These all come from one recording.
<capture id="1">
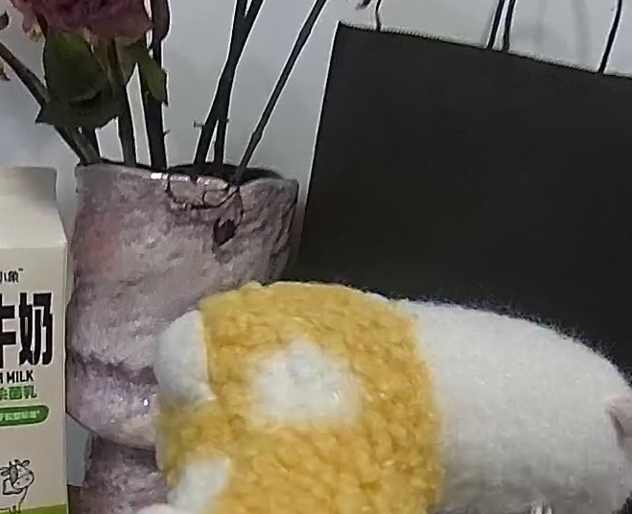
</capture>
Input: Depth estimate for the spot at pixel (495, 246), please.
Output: around 346 millimeters
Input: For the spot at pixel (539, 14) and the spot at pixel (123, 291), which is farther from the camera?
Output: the spot at pixel (539, 14)
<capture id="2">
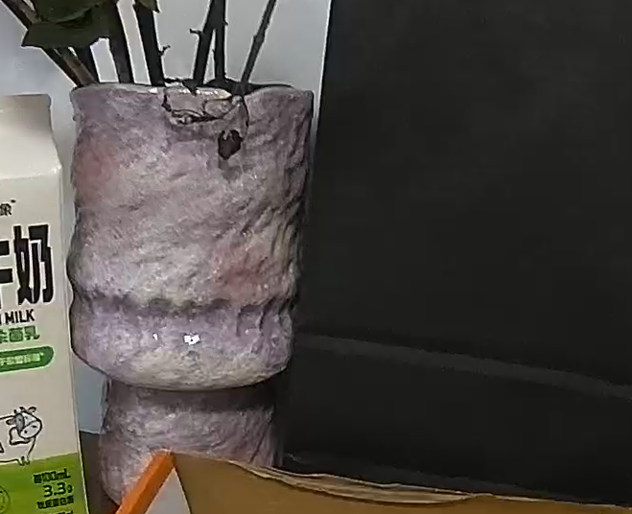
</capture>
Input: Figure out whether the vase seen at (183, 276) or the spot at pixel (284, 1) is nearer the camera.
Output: the vase seen at (183, 276)
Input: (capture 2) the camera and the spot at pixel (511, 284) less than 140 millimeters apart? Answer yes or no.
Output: no
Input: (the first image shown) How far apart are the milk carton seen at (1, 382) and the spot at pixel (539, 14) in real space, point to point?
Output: around 387 millimeters
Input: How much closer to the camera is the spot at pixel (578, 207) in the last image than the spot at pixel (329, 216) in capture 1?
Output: 55 millimeters
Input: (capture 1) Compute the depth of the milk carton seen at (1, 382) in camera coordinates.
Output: around 342 millimeters
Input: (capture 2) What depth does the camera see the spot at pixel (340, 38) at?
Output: around 314 millimeters
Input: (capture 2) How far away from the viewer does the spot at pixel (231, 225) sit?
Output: around 330 millimeters
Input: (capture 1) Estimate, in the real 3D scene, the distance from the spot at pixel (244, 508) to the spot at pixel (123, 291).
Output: around 265 millimeters
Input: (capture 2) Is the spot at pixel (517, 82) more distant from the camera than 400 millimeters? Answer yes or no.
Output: no
